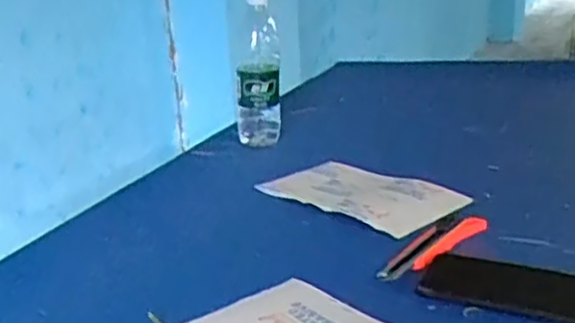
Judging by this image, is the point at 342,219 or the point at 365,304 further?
the point at 342,219

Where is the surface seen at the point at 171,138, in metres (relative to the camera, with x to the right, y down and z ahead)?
(-0.389, -0.076, 2.325)

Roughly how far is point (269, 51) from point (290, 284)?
1.611ft

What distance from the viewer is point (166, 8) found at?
2.205m

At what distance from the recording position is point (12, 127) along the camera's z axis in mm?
1913

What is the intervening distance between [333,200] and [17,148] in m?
1.350

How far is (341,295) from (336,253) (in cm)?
8.6

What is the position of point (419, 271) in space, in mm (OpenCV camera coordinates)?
(126, 105, 668)

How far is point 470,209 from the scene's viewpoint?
0.845m

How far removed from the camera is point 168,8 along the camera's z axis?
2.211 meters

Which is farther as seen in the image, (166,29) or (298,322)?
(166,29)

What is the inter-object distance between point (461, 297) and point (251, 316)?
0.184m

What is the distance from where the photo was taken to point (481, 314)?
1.921 ft

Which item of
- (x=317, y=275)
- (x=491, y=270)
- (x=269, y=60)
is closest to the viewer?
(x=491, y=270)

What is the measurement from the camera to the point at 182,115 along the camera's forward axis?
2375mm

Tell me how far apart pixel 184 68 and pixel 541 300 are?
1.842 meters

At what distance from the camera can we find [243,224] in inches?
32.84

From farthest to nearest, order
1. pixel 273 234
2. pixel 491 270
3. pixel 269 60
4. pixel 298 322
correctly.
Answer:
1. pixel 269 60
2. pixel 273 234
3. pixel 491 270
4. pixel 298 322

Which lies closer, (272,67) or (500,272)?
(500,272)

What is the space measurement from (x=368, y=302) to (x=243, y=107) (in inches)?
21.72

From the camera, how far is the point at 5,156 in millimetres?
1912

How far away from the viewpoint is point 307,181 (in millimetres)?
939

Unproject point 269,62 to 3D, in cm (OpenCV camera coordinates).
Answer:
(-2.7, -15.1, 106.7)
